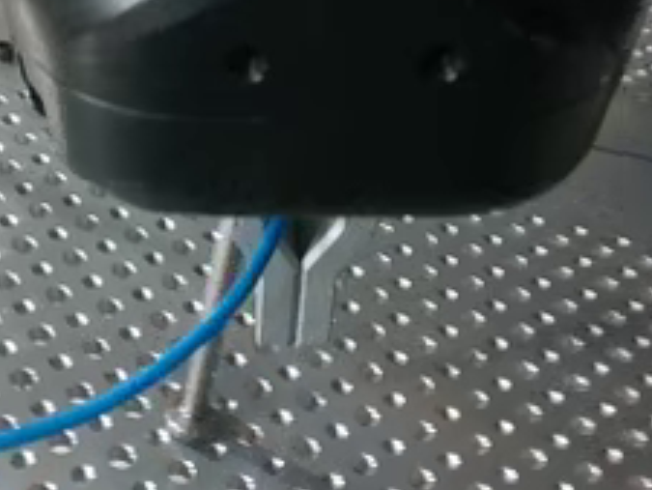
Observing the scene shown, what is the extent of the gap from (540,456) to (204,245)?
0.494 feet

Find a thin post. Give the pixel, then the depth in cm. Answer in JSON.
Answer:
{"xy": [198, 384], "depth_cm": 27.9}

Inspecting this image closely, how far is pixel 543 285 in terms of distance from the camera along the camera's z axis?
391 mm

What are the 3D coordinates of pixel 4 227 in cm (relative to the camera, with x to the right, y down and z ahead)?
(-12.7, -0.7, 33.8)

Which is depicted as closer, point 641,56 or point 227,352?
point 227,352

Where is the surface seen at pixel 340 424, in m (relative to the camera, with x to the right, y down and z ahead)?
(0.005, 0.064, 0.312)

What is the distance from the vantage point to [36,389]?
290mm

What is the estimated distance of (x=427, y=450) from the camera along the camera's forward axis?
1.027 ft

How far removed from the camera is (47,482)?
26.9 centimetres

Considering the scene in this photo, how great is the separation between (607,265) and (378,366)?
13.3 cm

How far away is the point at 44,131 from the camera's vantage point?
0.382 metres

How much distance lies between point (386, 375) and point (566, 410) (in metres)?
0.069

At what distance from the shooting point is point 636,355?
37.1 cm

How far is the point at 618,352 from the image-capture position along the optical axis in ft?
1.224

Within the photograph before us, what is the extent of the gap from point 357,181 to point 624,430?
285mm

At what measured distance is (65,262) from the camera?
33.5 centimetres

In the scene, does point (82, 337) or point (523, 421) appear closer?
point (82, 337)

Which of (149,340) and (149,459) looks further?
(149,340)

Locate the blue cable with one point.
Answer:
(39,430)
